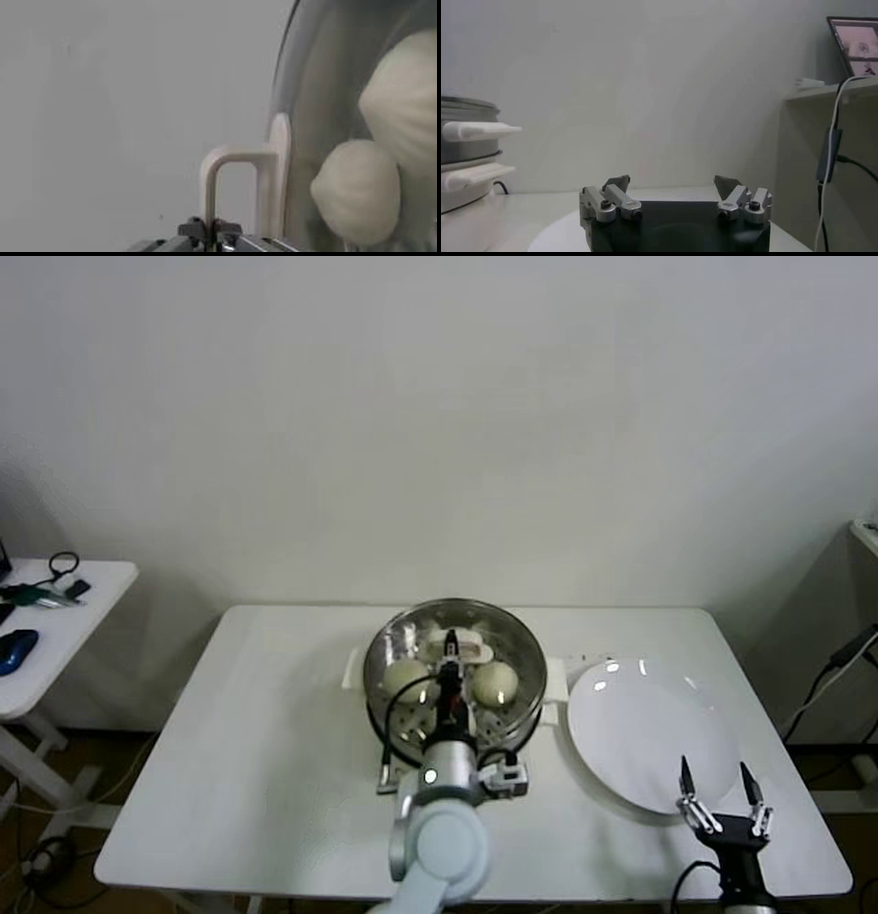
Q1. At what distance from the camera does point [174, 107] appear, in millimeters?
A1. 545

Q2. nearer the camera? point [366, 195] or point [177, 208]
A2. point [366, 195]

Q3. Is the separation between point [1, 247] and the camera under 1000 millimetres? Return a boolean.
A3. true

Q4. I need to know if point [64, 242] is closer than 290 millimetres to the camera. Return a boolean.
A4. false

Q5. distance point [366, 195] and point [174, 107]
(Unit: millimeters)
A5. 317

Q6. How far would I have to move to get from point [64, 242] to point [199, 163] in a straight line, in millimeters?
A6. 223

Q7. What depth would a depth sensor at the camera report for point [247, 177], in millimeters?
A7. 559

